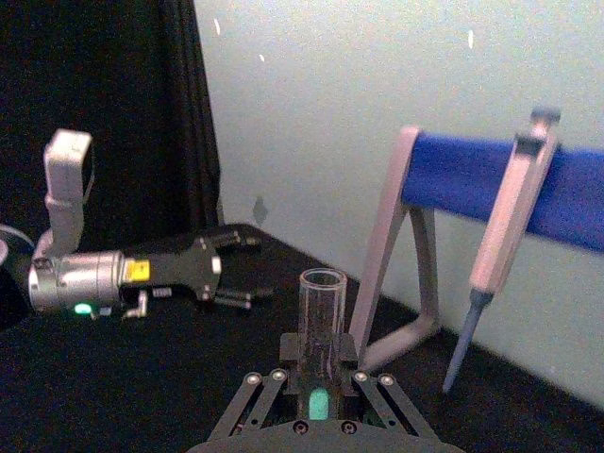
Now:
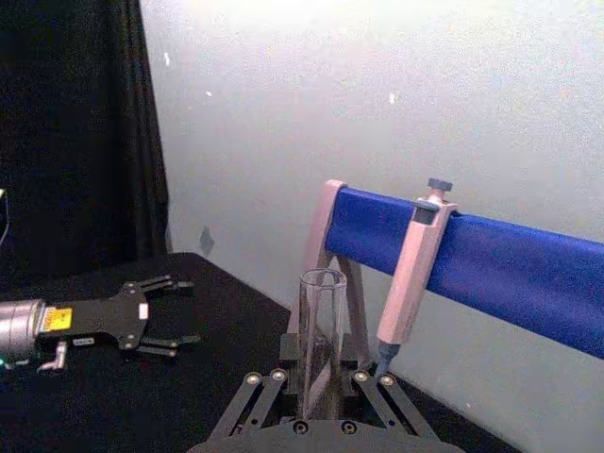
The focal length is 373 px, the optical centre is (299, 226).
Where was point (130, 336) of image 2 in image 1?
[206, 288]
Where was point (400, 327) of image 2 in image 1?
[496, 274]
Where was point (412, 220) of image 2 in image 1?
[513, 157]
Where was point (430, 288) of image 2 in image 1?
[532, 231]
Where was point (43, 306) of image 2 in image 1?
[123, 258]
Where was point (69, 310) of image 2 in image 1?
[146, 263]
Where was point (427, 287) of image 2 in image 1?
[527, 230]
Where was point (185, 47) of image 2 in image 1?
[235, 10]
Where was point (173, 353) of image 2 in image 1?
[248, 305]
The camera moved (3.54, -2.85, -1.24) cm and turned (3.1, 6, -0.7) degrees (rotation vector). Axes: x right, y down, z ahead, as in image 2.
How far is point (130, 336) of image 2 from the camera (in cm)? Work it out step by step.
In image 1: (206, 288)
Lens distortion: small
With the camera's turn undone = (206, 288) rotated by (-3.1, -6, 0.7) degrees = (161, 310)
Parallax in x = 161 − 130 = 31 px
Pixels from centre = 161 − 299 = -138 px
Depth = (focal length × move right − pixels from centre × move ahead) / parallax = (373 × 3.54 − (-138) × (-1.24)) / 31 = (1320.42 − 171.12) / 31 = 1149.3 / 31 = 37.1 cm
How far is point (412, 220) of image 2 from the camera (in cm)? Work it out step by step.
In image 1: (513, 157)
Lens distortion: small
With the camera's turn undone = (513, 157) rotated by (-3.1, -6, 0.7) degrees = (463, 183)
Parallax in x = 463 − 412 = 51 px
Pixels from centre = 463 − 299 = 164 px
Depth = (focal length × move right − pixels from centre × move ahead) / parallax = (373 × 3.54 − 164 × (-1.24)) / 51 = (1320.42 − (-203.36)) / 51 = 1523.78 / 51 = 29.9 cm
